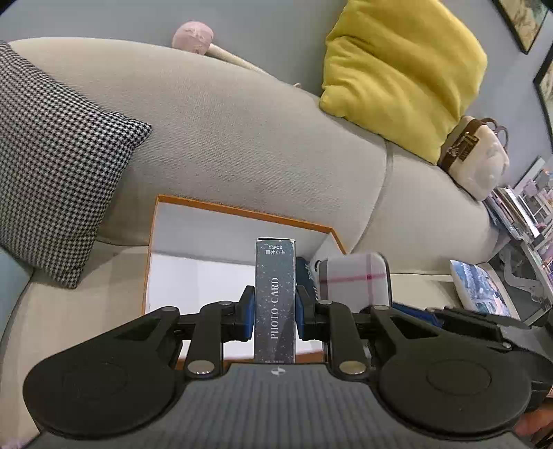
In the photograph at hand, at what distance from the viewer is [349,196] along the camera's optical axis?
1.560 feet

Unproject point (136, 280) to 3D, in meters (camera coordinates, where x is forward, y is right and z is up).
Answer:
(0.322, -0.202, -0.069)

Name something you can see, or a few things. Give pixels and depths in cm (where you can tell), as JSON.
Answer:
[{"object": "photo card pack", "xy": [275, 297], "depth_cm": 12.8}, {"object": "case", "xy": [354, 280]}, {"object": "sofa", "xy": [249, 138], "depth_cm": 36.3}]

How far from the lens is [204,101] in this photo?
1.041 ft

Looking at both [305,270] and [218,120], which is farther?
[305,270]

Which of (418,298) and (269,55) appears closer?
(269,55)

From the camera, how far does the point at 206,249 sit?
0.385 metres

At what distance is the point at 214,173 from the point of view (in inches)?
14.41

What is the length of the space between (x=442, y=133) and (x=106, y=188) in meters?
0.682

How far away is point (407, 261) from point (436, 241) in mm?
117

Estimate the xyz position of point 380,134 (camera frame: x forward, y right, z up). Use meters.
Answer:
(0.467, 0.214, 0.201)

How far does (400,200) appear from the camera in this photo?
20.87 inches

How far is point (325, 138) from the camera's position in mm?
412

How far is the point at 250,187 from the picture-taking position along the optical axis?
0.396 meters

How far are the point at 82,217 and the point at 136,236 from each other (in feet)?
0.405

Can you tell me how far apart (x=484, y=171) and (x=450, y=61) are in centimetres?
38.0

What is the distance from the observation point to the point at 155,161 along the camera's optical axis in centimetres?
32.4

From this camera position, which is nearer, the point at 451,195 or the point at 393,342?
the point at 393,342
